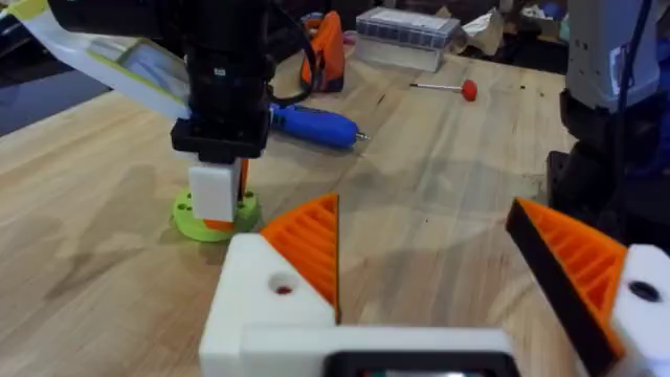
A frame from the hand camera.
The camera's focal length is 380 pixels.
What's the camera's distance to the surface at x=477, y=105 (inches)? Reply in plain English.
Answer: It's 27.3 in away.
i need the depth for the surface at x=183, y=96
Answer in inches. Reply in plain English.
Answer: The camera is 11.5 in from the surface at x=183, y=96.
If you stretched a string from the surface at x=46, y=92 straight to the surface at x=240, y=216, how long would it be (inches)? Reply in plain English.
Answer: Around 50.7 in, point to point.
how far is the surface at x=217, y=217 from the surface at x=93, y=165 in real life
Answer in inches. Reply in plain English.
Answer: Around 9.9 in, point to point.
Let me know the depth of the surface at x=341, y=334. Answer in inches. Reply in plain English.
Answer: It's roughly 4.0 in from the lens.
